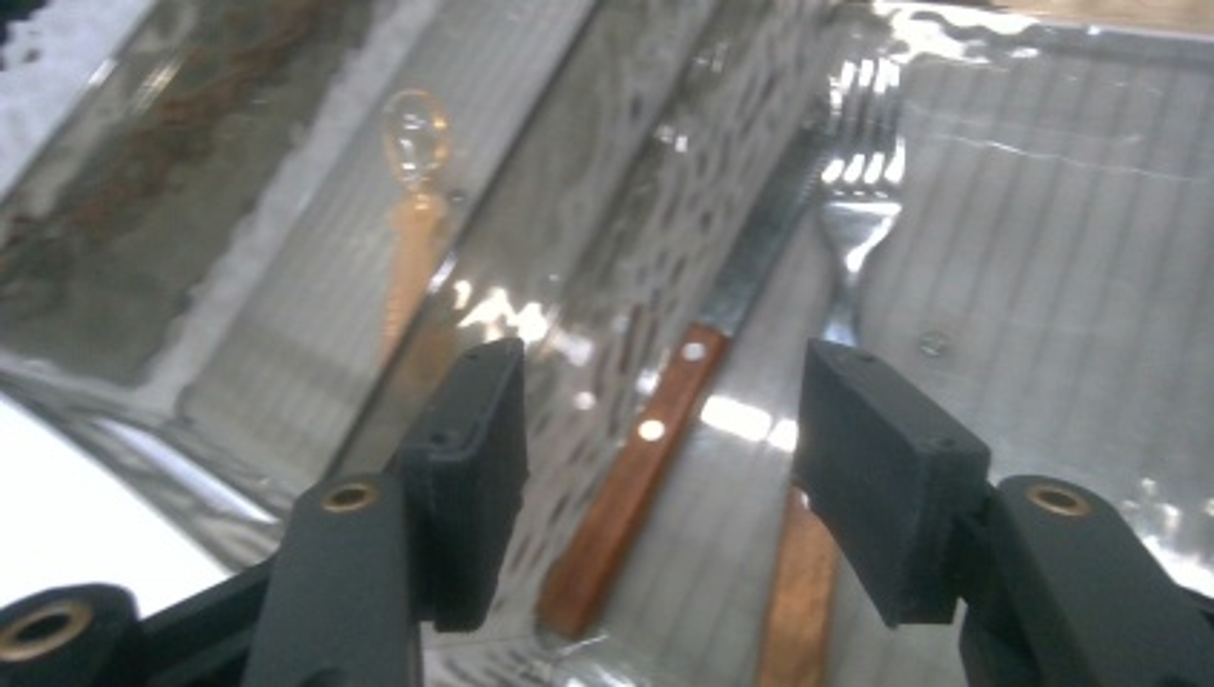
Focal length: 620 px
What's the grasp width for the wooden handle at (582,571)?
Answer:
1.4 cm.
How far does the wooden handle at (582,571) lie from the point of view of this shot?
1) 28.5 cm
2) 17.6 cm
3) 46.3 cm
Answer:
2
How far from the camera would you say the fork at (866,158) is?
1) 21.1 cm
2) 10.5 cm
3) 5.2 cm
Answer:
1
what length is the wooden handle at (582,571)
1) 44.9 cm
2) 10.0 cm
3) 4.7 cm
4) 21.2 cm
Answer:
2
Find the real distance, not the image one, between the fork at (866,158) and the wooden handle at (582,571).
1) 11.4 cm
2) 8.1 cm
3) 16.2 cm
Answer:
3
